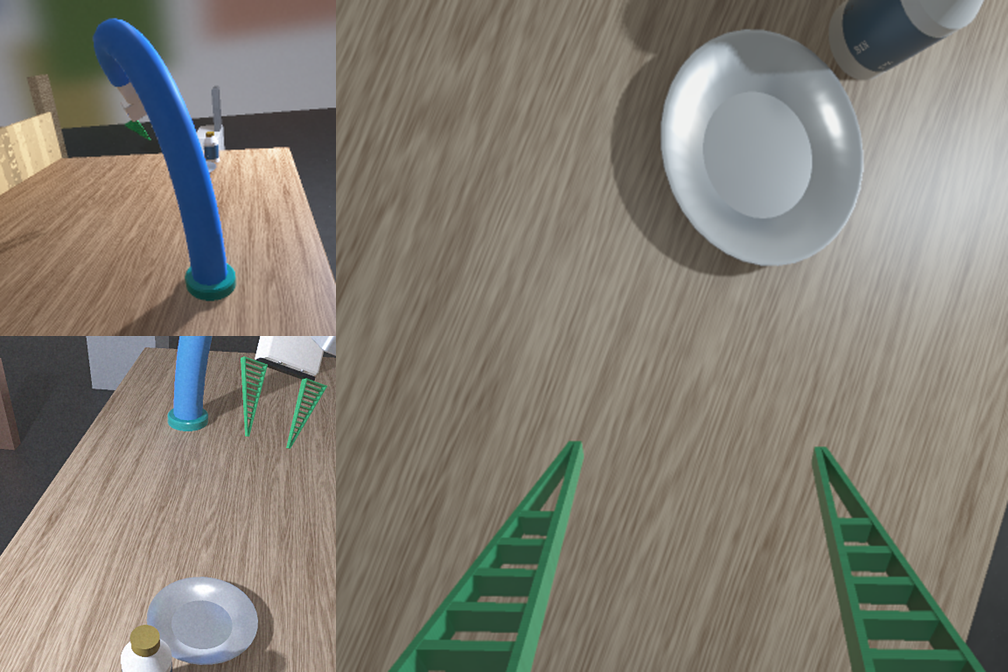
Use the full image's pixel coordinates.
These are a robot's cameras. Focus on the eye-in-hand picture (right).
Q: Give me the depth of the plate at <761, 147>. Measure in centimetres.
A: Approx. 34.1 cm
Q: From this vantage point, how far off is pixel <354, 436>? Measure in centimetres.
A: Approx. 27.9 cm
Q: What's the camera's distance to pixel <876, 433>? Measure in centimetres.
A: Approx. 38.9 cm
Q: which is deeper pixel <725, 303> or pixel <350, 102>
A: Pixel <725, 303>
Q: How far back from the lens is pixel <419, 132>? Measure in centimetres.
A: Approx. 28.2 cm
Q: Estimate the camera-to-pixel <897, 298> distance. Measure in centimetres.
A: Approx. 38.9 cm
